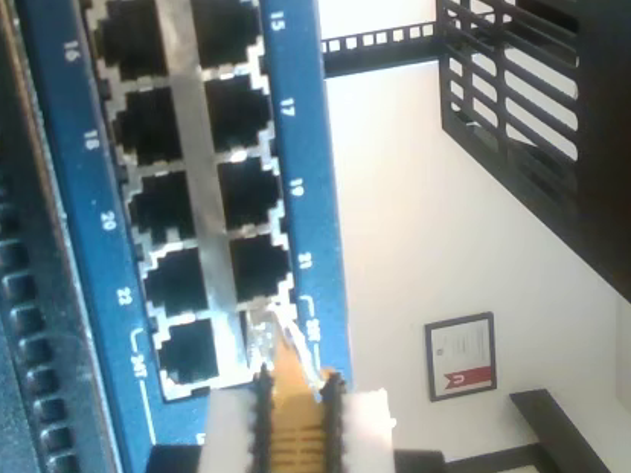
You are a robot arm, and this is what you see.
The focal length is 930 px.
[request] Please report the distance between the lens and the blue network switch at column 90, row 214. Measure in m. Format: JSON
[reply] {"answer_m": 0.15}
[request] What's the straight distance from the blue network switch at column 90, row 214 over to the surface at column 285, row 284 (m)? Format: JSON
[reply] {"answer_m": 0.04}
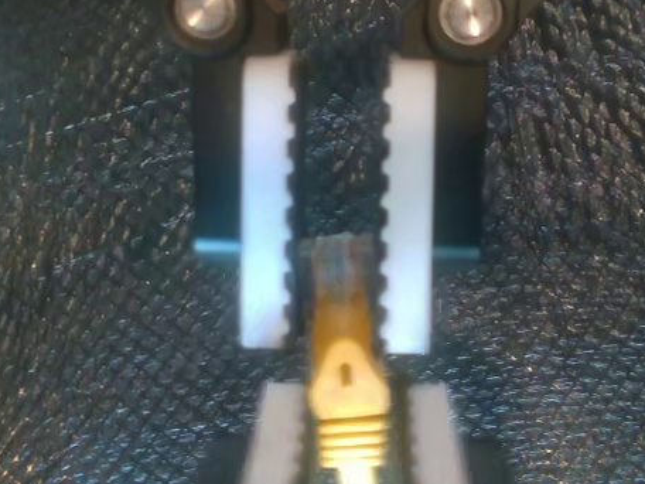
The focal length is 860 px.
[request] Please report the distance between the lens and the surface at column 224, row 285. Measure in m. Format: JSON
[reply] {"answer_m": 0.43}
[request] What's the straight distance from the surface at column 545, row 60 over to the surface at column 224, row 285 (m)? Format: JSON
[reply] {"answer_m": 0.19}
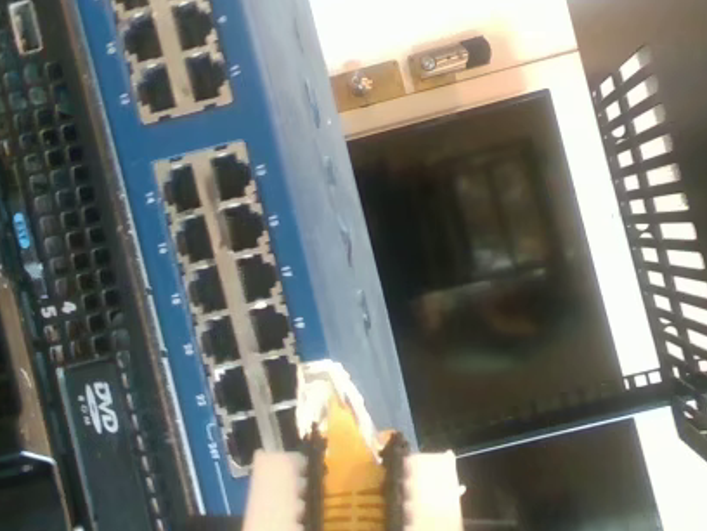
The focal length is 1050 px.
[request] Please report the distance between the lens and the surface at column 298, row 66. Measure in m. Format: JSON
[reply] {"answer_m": 0.39}
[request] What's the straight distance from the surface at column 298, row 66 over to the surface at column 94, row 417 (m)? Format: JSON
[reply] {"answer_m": 0.16}
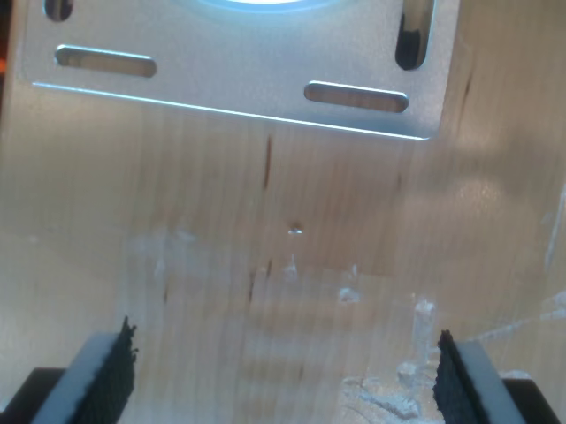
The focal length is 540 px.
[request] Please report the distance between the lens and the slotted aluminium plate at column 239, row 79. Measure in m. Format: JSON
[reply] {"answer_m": 0.16}
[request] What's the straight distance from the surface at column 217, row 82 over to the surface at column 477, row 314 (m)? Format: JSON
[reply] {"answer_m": 0.11}
